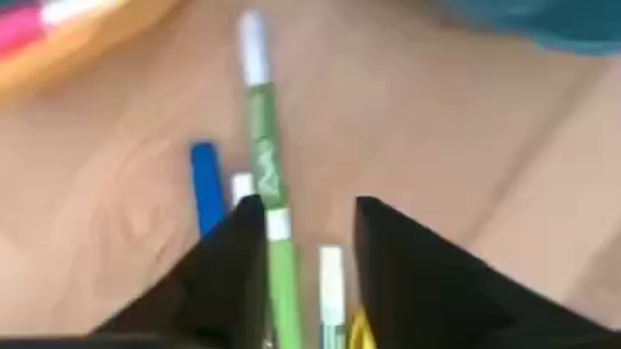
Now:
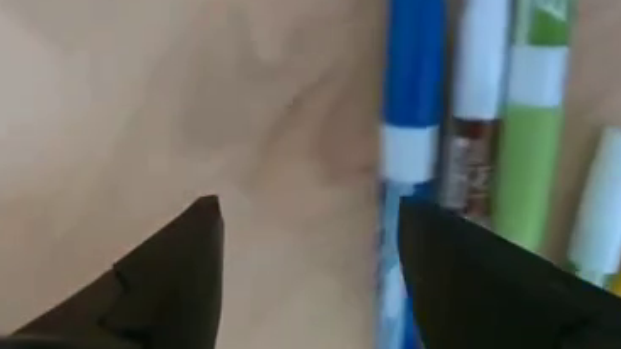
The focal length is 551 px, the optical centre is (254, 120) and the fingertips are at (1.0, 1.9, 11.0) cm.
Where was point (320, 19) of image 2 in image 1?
[165, 206]
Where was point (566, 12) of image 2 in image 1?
[278, 190]
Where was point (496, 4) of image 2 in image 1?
[246, 188]
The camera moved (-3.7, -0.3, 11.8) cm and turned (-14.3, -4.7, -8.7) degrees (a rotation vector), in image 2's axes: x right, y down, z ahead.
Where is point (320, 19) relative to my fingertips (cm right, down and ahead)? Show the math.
Match in image 1: (165, 206)
Lens distortion: small
Without the rotation = (165, 206) rotated by (14.3, 4.7, 8.7) degrees = (210, 57)
Parallax in x = 210 - 320 = -110 px
Pixels from centre = 210 - 254 = -44 px
Depth = (focal length · move right - pixels from centre · move ahead) / parallax = (551 · (-3.7) - (-44) · 11.8) / (-110) = (-2038.7 - (-519.2)) / (-110) = -1519.5 / (-110) = 13.8 cm
Right of the camera = (x - centre x) · depth / focal length = (320 - 254) · 13.8 / 551 = 1.7 cm
Down from the camera = (y - centre y) · depth / focal length = (19 - 120) · 13.8 / 551 = -2.5 cm
From the fingertips = (right, down, depth) - fingertips = (1.7, -2.5, 13.8) - (1.0, 1.9, 11.0) = (0.7, -4.4, 2.8) cm
Would the fingertips close on that exact spot? no
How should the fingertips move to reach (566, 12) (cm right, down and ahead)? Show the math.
Match in image 1: (278, 190)
Lens distortion: small
Without the rotation = (278, 190) rotated by (14.3, 4.7, 8.7) degrees = (323, 59)
Parallax in x = 323 - 566 = -243 px
Pixels from centre = 323 - 254 = 69 px
Depth = (focal length · move right - pixels from centre · move ahead) / parallax = (551 · (-3.7) - 69 · 11.8) / (-243) = (-2038.7 - 814.2) / (-243) = -2852.9 / (-243) = 11.7 cm
Right of the camera = (x - centre x) · depth / focal length = (566 - 254) · 11.7 / 551 = 6.6 cm
Down from the camera = (y - centre y) · depth / focal length = (12 - 120) · 11.7 / 551 = -2.3 cm
From the fingertips = (right, down, depth) - fingertips = (6.6, -2.3, 11.7) - (1.0, 1.9, 11.0) = (5.6, -4.2, 0.7) cm
Would the fingertips close on that exact spot? no
